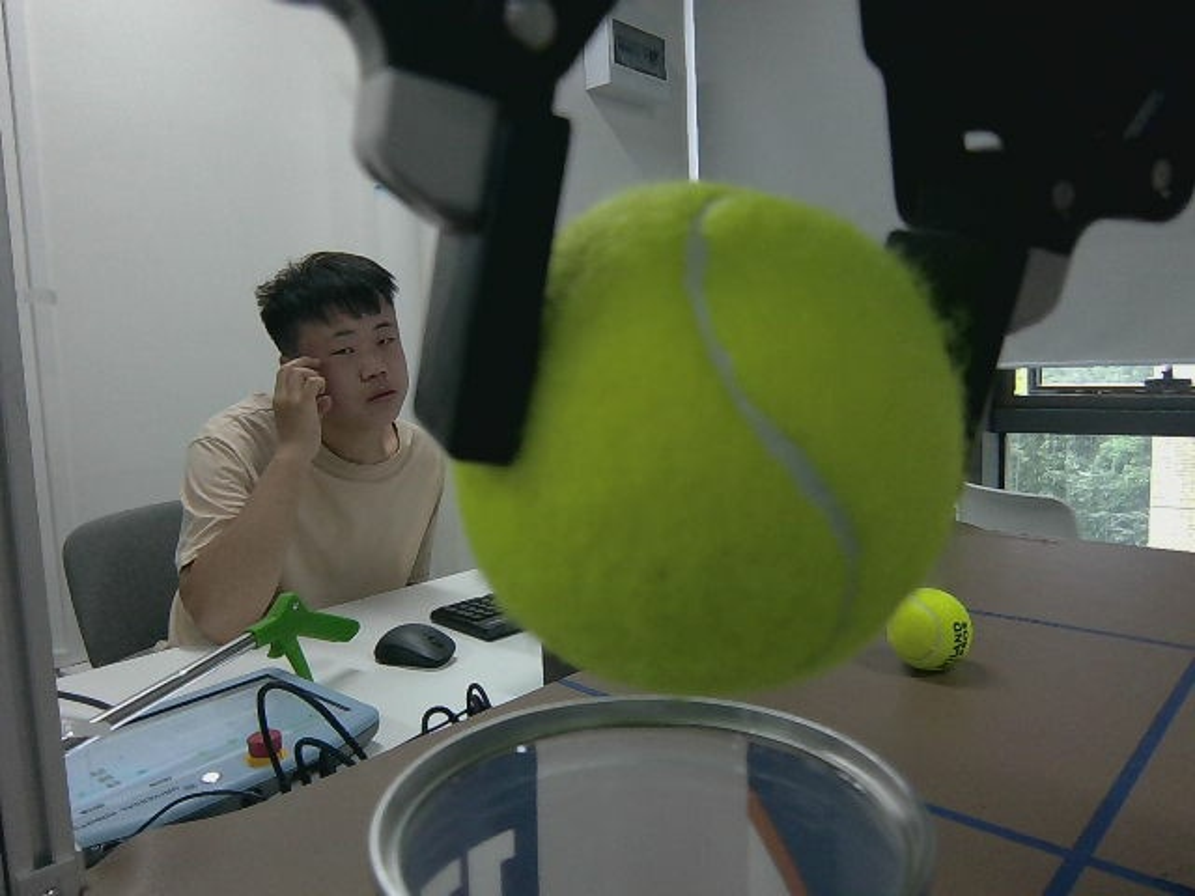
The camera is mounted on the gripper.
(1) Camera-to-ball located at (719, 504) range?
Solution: 12.1 centimetres
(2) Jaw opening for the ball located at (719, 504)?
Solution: 6.8 centimetres
